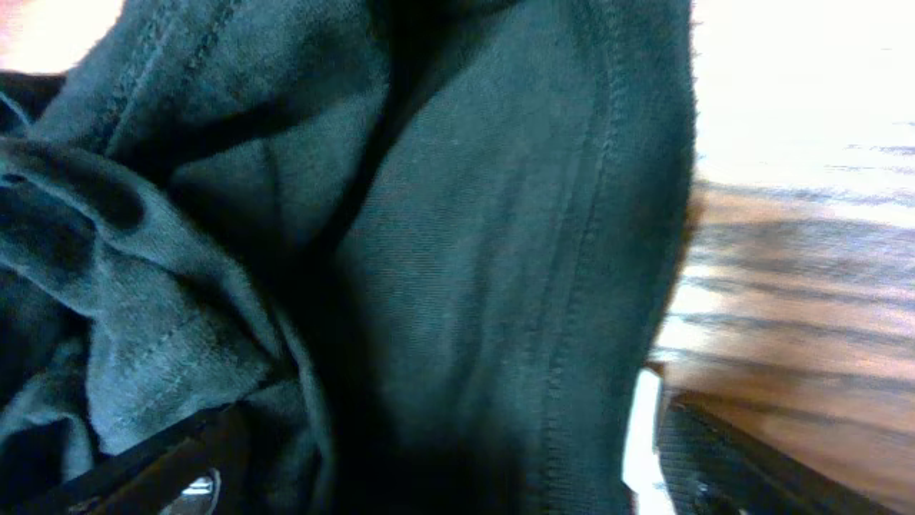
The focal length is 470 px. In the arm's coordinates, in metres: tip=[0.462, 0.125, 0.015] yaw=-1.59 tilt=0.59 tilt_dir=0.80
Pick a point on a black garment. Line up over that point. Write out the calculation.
Black garment: at (345, 192)
Spot straight below the gripper: (481, 402)
Gap right in the image ≈ -0.034 m
Gap up in the image ≈ 0.049 m
Image right, in the arm's axes = (cos(yaw), sin(yaw)) = (cos(-1.59), sin(-1.59)) = (-0.019, -1.000)
Image up, in the arm's axes = (-sin(yaw), cos(yaw)) = (1.000, -0.019)
Move = gap right * image right + gap up * image up = -0.034 * (-0.019, -1.000) + 0.049 * (1.000, -0.019) = (0.050, 0.033) m
Target = tip + move = (0.462, 0.125) + (0.050, 0.033) = (0.512, 0.158) m
Length of the move = sqrt(0.050^2 + 0.033^2) = 0.060 m
Already lined up (within 0.02 m)? 0.060 >= 0.02, so no
